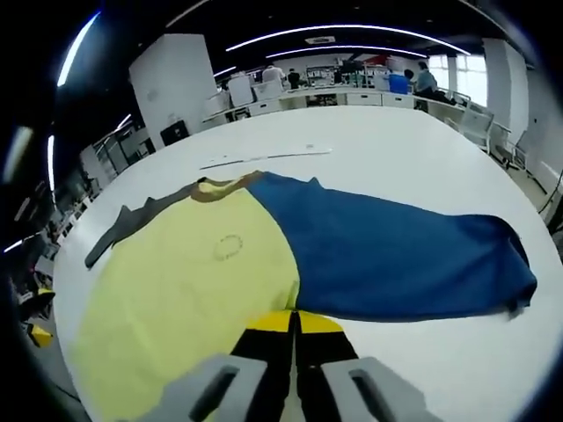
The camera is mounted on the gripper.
What's the distance to the surface at x=400, y=293 from the camera position in inches? 4.4 inches from the camera.
The surface at x=229, y=196 is how far from the camera in inches? 9.7 inches, roughly.
distance camera the surface at x=230, y=227
Report lengths in inches. About 7.8 inches.
